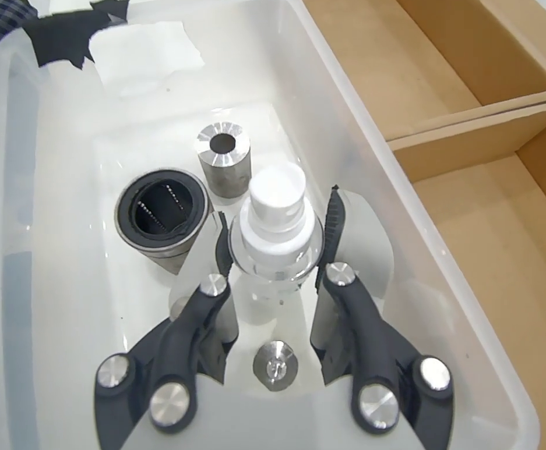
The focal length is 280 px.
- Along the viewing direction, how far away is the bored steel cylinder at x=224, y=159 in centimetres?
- Around 18.8 cm
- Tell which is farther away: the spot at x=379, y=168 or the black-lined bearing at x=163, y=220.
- The black-lined bearing at x=163, y=220
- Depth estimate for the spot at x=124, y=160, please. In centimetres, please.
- Around 24.2 cm
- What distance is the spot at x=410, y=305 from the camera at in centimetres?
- Around 14.9 cm
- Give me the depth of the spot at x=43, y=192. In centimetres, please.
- Around 17.7 cm
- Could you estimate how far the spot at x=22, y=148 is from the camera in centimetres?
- Around 16.0 cm
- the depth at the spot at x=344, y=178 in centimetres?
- Around 18.3 cm
